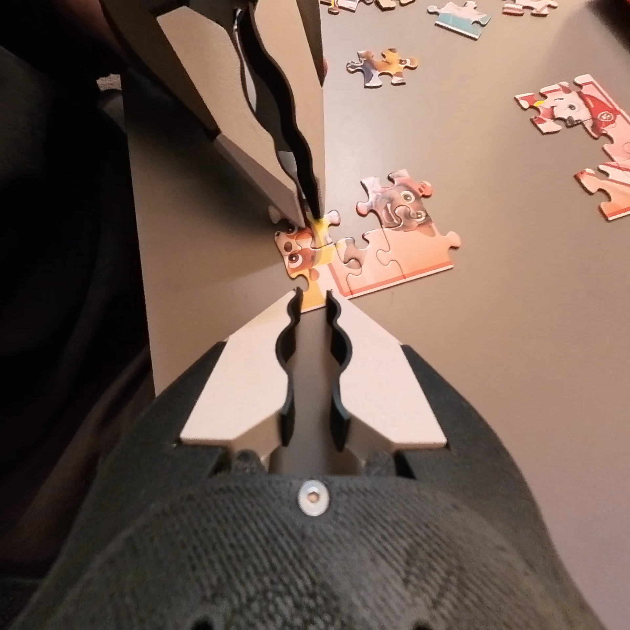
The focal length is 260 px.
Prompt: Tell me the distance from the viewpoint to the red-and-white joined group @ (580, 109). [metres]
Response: It's roughly 0.198 m from the lens.

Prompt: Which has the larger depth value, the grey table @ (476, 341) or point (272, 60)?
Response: The grey table @ (476, 341), I'd say.

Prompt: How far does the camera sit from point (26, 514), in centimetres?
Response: 18.2 cm.

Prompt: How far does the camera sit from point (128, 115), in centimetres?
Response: I'd estimate 19.6 cm.

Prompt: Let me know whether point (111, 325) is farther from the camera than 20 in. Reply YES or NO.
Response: NO

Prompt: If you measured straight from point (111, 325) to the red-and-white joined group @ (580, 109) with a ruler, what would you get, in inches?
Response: About 15.3 in apart.

